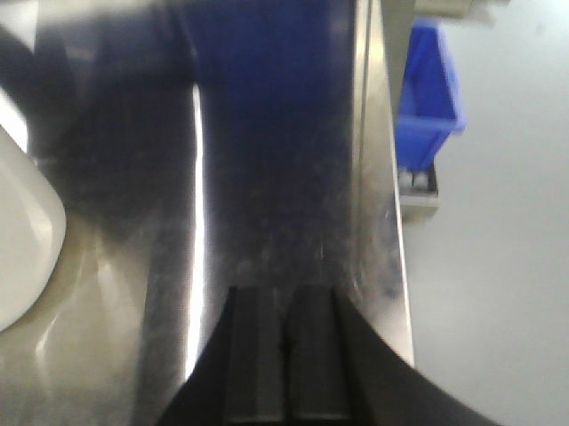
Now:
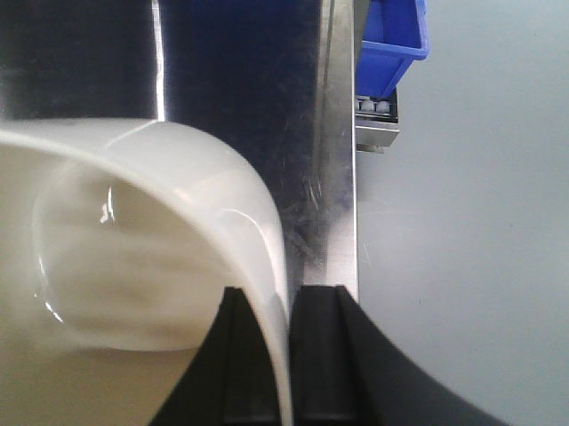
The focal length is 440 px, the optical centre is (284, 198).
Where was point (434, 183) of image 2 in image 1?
[482, 257]
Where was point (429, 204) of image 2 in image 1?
[479, 281]
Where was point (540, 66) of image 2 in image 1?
out of view
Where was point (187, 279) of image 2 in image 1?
hidden
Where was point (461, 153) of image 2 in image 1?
[509, 225]
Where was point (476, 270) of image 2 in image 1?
[539, 355]
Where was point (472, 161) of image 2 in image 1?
[522, 233]
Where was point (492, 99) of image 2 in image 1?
[537, 169]
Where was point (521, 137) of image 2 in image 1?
out of view
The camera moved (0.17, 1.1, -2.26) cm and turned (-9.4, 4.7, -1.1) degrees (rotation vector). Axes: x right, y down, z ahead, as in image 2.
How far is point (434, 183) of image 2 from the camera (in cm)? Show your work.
In image 1: (482, 257)
Lens distortion: small
With the camera's turn undone = (482, 257) rotated by (9.4, -4.7, 1.1) degrees = (438, 187)
Disparity in x = 438 - 434 = 4 px, too small to triangulate
Depth by eye ≈ 118.8 cm
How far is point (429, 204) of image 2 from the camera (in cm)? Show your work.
In image 1: (479, 281)
Lens distortion: small
With the camera's turn undone = (479, 281) rotated by (9.4, -4.7, 1.1) degrees = (433, 210)
Disparity in y = 210 - 204 = 6 px, too small to triangulate
Depth by eye ≈ 116.2 cm
